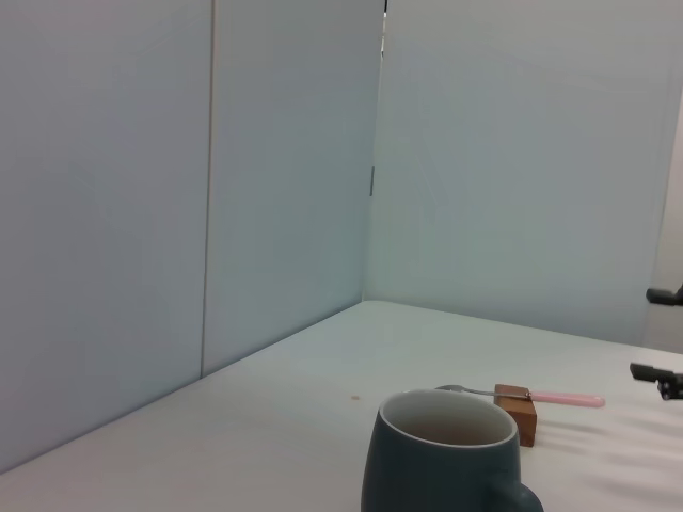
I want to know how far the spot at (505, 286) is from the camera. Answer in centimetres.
~94.9 cm
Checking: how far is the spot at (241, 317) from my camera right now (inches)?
~27.8 in
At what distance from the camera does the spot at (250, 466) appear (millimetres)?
~490 mm
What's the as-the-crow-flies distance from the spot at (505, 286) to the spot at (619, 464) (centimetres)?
~44.1 cm
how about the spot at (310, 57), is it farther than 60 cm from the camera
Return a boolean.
true
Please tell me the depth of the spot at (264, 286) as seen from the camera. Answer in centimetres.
~74.0 cm
